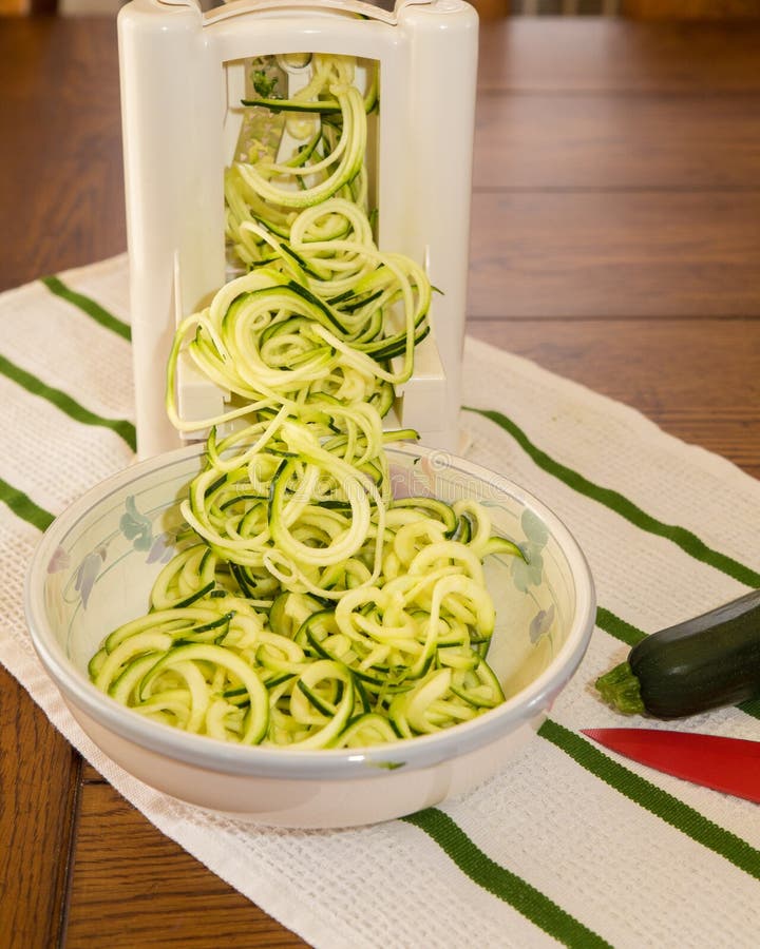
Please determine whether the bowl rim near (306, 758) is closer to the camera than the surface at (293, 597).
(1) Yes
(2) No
1
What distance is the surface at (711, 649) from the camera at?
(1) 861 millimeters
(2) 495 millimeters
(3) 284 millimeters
1
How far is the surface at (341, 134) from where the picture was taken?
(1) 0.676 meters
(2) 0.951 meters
2
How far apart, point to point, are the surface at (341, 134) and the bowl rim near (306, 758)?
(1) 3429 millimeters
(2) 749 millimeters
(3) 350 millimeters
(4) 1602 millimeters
3
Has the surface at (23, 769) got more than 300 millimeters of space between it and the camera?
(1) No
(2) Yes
2
